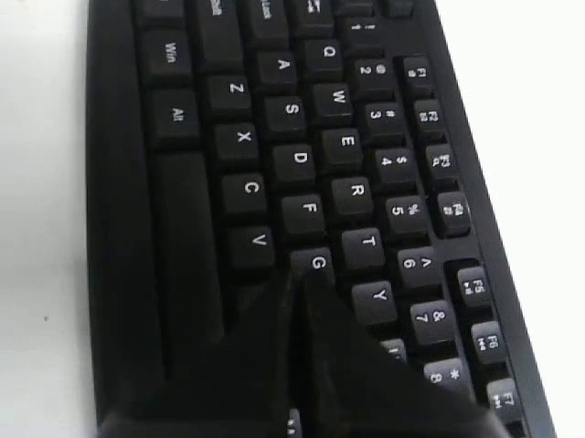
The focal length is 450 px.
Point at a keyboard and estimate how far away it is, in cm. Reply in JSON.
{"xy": [271, 136], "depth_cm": 16.1}
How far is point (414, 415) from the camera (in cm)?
5.4
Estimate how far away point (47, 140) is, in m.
0.162
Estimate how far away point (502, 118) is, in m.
0.208
